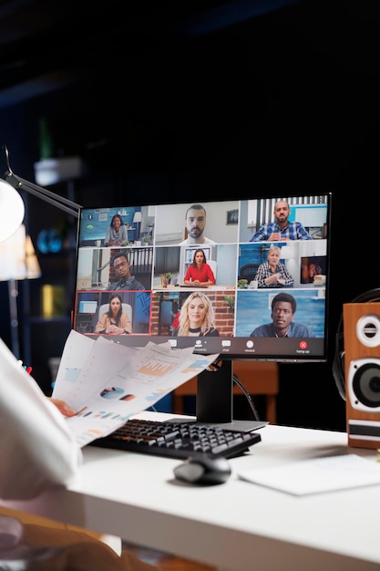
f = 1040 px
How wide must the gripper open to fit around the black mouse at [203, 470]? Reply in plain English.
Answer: The black mouse at [203, 470] is roughly 0.05 meters across.
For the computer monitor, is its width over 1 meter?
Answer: no
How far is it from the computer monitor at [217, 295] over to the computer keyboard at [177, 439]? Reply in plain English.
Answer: From the computer monitor at [217, 295] to the computer keyboard at [177, 439] it is 0.44 meters.
